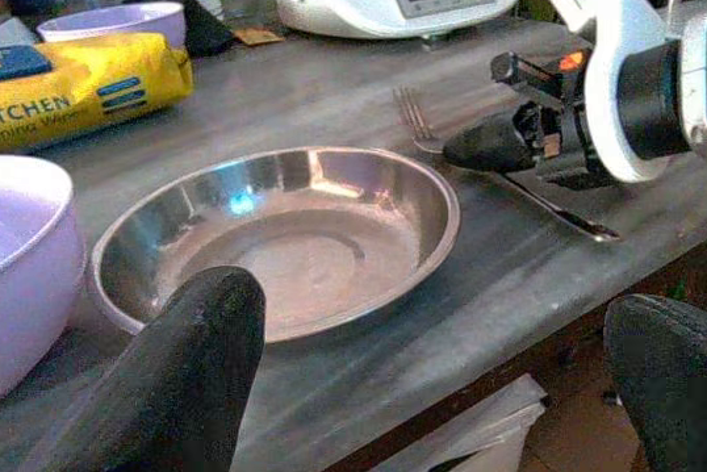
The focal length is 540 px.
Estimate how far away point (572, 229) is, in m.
0.257
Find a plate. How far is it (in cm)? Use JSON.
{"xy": [280, 232], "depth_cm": 26.9}
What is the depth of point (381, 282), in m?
0.239
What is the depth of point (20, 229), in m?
0.221
